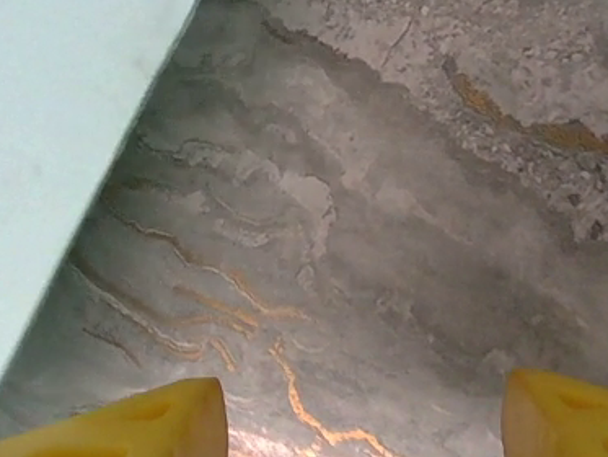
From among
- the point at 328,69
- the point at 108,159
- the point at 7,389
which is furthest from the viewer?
the point at 7,389

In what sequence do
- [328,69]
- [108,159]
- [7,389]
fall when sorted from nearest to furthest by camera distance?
[108,159]
[328,69]
[7,389]

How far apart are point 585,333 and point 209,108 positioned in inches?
3.58

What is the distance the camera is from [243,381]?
0.476 feet

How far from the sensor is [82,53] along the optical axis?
10.9 cm

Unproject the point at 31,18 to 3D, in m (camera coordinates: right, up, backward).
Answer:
(-0.047, 0.036, -0.111)

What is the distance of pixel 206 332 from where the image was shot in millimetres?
148

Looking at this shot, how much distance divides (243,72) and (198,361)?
0.215 ft

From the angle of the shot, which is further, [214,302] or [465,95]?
[214,302]

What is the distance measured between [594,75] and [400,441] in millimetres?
80

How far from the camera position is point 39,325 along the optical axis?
0.169 metres

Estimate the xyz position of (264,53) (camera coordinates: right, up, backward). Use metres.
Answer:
(-0.008, 0.038, -0.137)

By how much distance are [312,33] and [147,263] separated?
66 mm

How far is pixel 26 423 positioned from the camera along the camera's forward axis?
173mm

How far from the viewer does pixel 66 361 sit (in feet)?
0.545

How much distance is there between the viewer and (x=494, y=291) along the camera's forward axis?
4.74 inches

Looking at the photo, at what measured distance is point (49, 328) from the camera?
6.61 inches

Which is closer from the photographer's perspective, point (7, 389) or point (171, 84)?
point (171, 84)

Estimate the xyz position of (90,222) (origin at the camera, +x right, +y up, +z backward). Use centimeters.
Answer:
(-5.2, 0.2, -16.0)

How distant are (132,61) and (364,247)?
0.188ft

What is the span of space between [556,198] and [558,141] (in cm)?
1.1

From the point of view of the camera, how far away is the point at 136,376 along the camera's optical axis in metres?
0.157

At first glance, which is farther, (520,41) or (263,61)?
(263,61)
